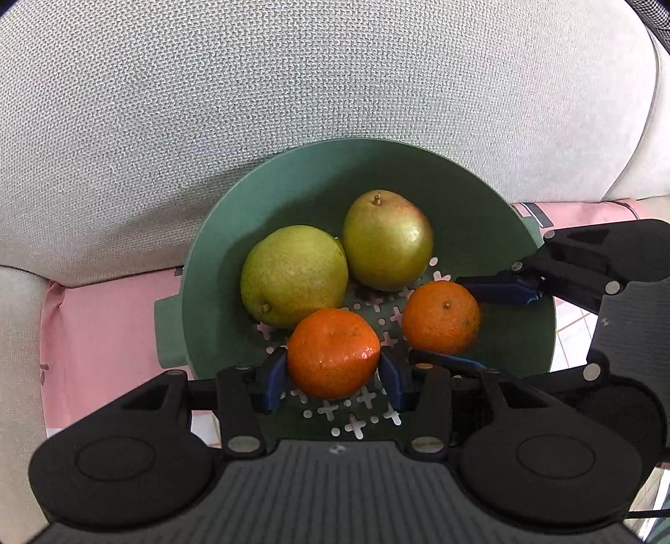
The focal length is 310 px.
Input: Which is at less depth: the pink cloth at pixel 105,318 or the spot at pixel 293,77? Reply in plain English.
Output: the spot at pixel 293,77
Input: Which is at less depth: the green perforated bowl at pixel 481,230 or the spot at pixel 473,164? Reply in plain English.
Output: the green perforated bowl at pixel 481,230
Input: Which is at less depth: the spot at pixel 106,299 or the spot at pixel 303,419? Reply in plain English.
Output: the spot at pixel 303,419
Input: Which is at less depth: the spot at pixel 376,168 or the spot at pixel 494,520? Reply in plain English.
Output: the spot at pixel 494,520
